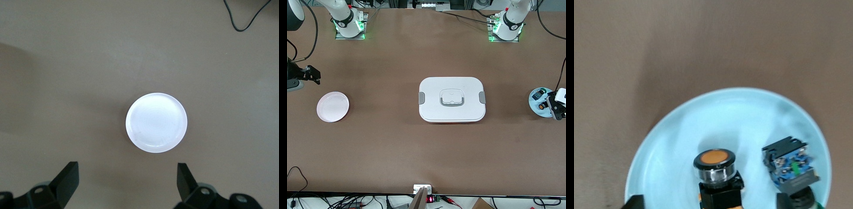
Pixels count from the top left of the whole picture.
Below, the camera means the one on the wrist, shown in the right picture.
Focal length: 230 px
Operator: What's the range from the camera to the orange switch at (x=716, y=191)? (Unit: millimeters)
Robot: 182 mm
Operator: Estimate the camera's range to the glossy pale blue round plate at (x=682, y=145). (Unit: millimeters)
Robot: 203 mm
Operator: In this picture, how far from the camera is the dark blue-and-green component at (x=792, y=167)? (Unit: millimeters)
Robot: 193 mm
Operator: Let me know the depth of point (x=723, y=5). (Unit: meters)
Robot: 0.195 m
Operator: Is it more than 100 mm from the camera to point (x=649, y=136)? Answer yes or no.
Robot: yes
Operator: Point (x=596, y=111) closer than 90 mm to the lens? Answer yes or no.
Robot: no
